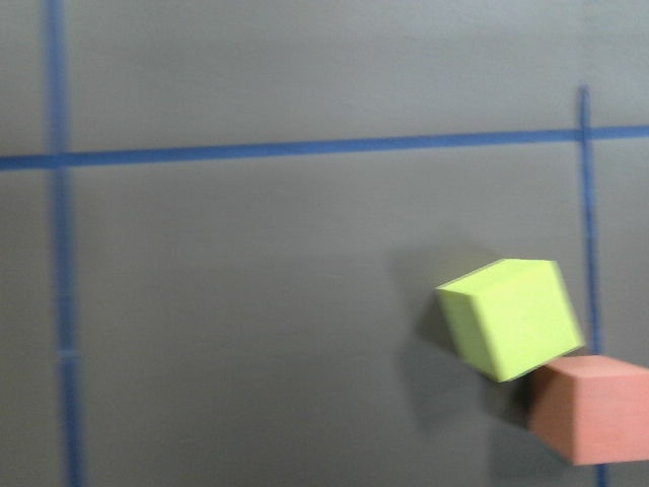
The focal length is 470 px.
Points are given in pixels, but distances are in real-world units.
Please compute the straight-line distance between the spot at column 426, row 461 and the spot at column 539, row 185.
It comes to 24 centimetres.
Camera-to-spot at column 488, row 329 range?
Roughly 31 centimetres from the viewpoint.
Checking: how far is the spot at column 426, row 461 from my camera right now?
Maybe 37 centimetres.
